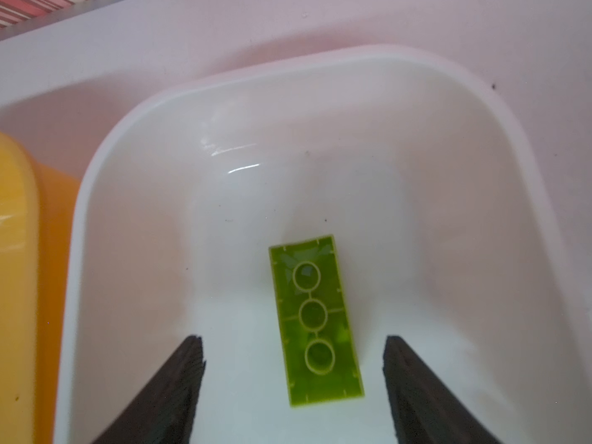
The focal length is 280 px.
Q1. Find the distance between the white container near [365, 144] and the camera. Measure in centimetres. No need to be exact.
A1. 15 centimetres

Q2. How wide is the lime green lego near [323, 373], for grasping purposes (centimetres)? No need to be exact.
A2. 3 centimetres

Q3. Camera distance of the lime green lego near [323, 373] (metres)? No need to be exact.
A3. 0.12 metres

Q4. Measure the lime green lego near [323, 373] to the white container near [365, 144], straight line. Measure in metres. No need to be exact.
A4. 0.11 metres

